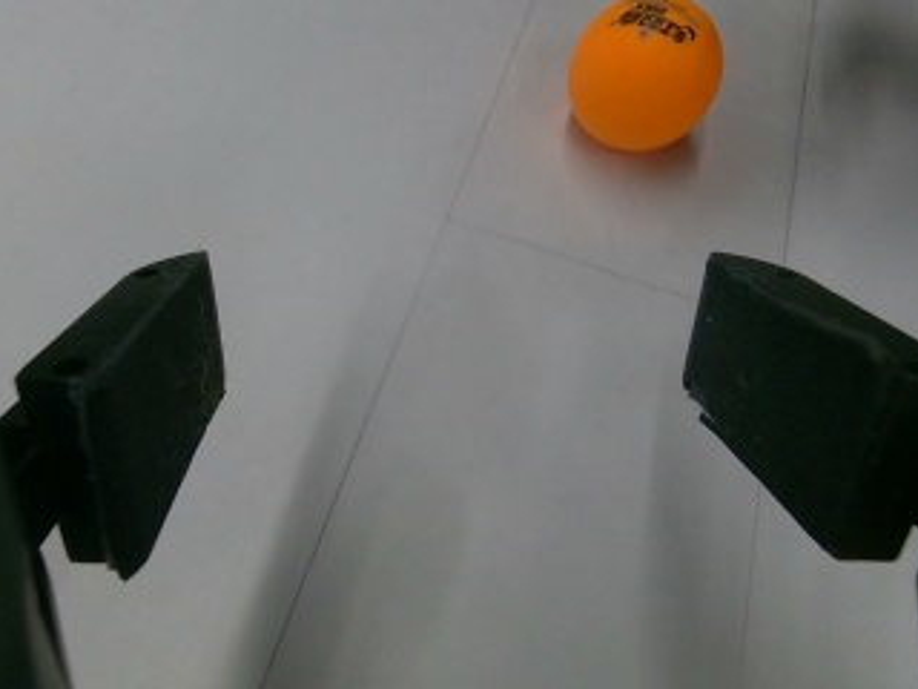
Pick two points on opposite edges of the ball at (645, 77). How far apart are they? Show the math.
Actual size ≈ 3.8 cm
Endpoints: (569, 77), (721, 77)
Size in the image = 721 - 569 = 152 px
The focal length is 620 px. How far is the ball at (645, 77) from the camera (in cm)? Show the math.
Distance = focal length × actual size / size in the image = 620 × 3.8 / 152 = 15.5 cm
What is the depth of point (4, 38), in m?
0.195
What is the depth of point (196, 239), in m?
0.167
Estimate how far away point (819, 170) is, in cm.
18.7
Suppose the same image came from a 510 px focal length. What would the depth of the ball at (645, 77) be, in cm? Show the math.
Distance = focal length × actual size / size in the image = 510 × 3.8 / 152 = 12.8 cm
